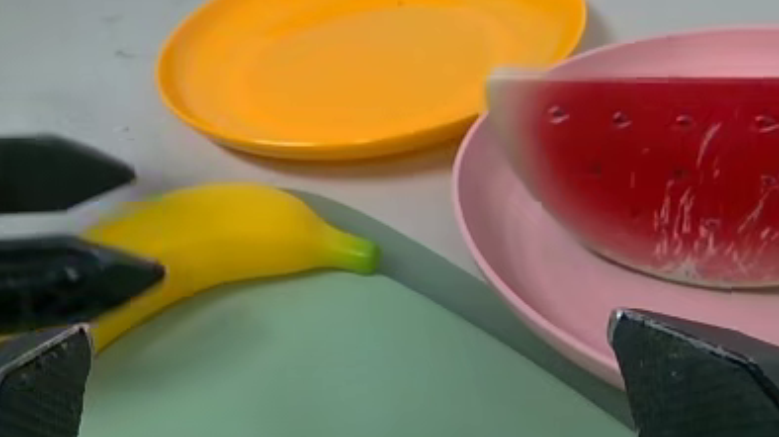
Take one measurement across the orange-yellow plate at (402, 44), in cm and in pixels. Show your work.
True size ≈ 20.1 cm
Edge pixels: (161, 90), (585, 11)
Size in pixels = √((585 − 161)² + (90 − 11)²) = 431 px
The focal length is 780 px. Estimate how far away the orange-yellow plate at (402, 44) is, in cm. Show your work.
Depth = focal length × true size / size in pixels = 780 × 20.1 / 431 = 36.4 cm
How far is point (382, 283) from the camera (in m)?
0.273
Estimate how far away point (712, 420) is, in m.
0.080
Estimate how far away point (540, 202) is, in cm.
24.7
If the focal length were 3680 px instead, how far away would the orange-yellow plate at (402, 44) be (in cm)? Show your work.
Depth = focal length × true size / size in pixels = 3680 × 20.1 / 431 = 171.6 cm
